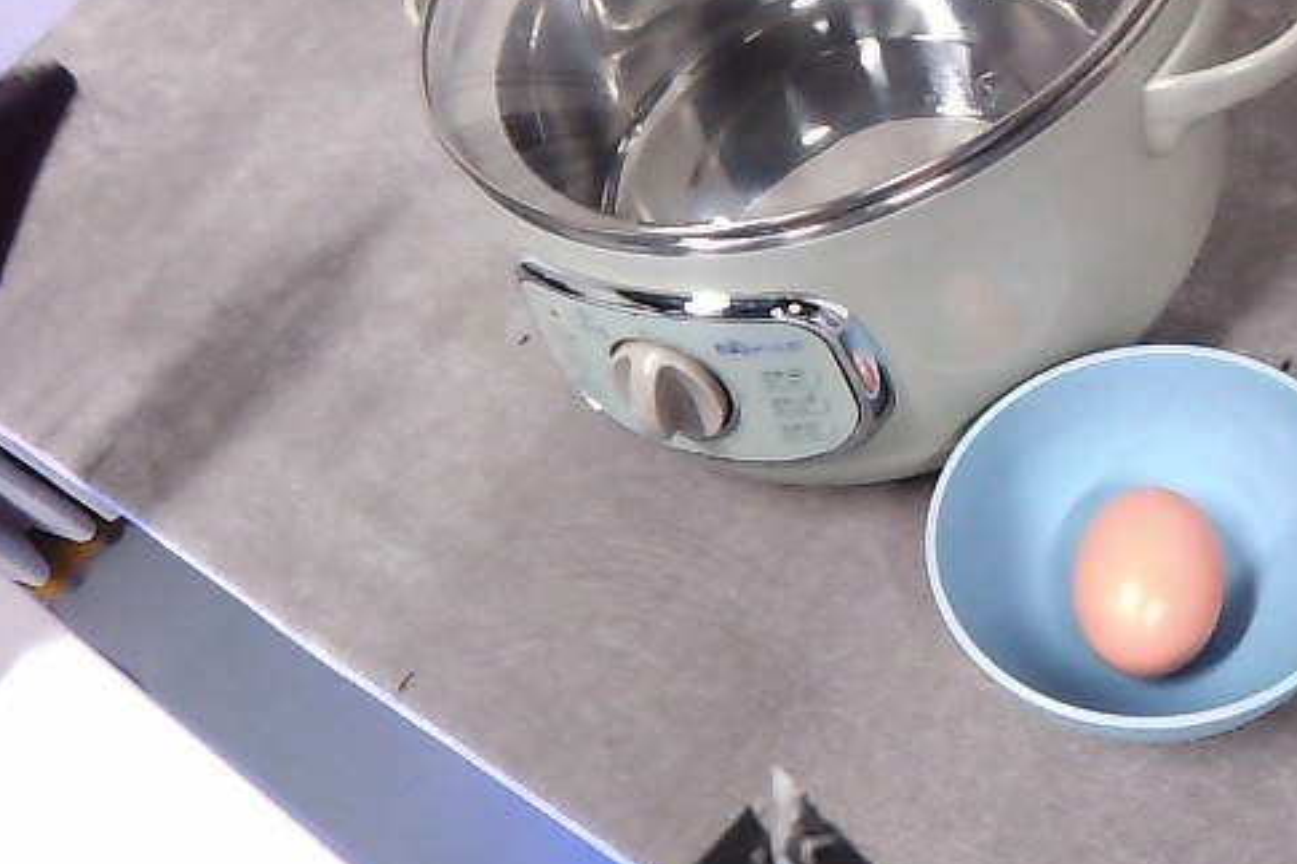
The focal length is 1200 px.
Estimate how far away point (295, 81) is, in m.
0.644
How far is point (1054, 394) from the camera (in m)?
0.361
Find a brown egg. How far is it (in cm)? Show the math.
Location: (1151, 581)
Opposite edges: (1147, 488), (1147, 675)
Size in the image = 675 - 488 = 187 px
Actual size ≈ 5.6 cm
Distance = focal length × actual size / size in the image = 1200 × 5.6 / 187 = 35.9 cm
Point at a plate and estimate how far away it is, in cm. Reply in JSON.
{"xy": [1001, 541], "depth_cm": 37.0}
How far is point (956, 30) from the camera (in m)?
0.453
